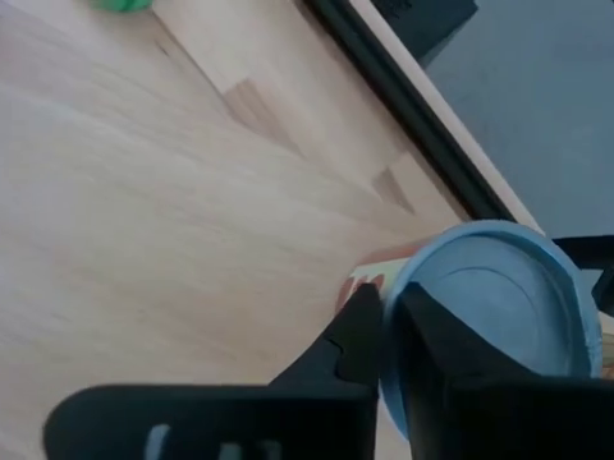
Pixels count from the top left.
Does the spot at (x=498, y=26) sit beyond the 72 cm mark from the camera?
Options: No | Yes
Yes
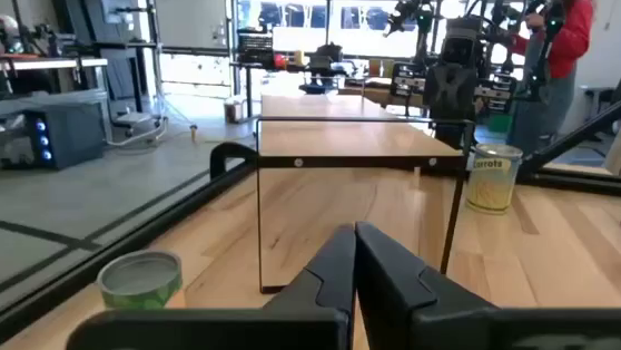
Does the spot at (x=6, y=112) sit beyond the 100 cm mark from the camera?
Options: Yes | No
Yes
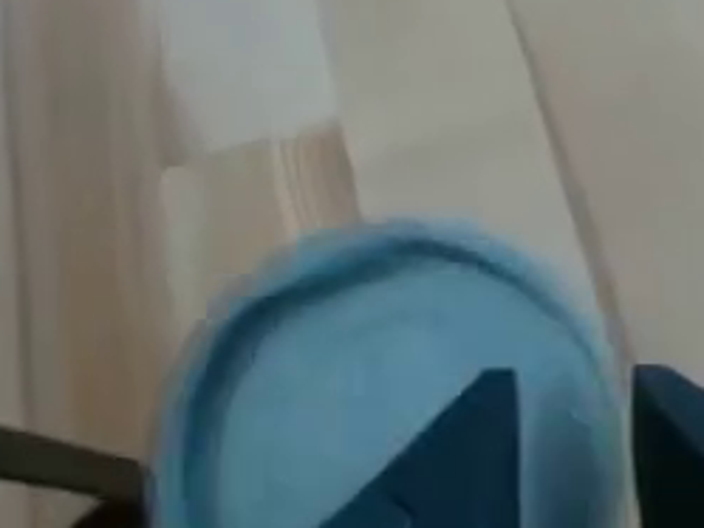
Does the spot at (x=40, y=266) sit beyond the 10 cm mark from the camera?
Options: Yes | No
Yes
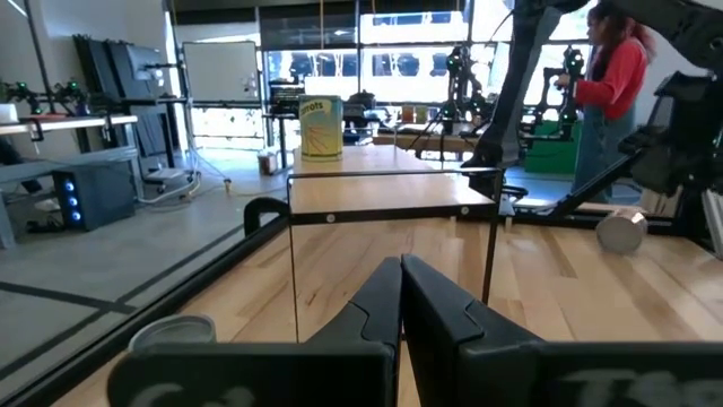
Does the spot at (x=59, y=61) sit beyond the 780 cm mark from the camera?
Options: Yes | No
No
